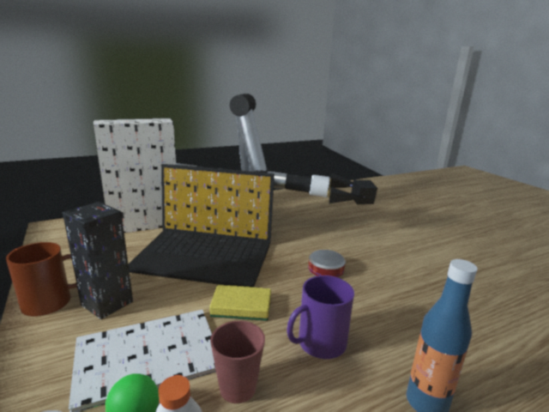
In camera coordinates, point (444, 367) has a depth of 477 millimeters.
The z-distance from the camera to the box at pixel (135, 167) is 947 millimeters.
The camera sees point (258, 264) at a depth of 850 millimeters.
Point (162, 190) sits 968 millimeters from the camera.
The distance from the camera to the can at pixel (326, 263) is 821 millimeters.
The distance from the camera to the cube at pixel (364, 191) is 943 millimeters.
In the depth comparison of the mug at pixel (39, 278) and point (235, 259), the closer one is the mug at pixel (39, 278).
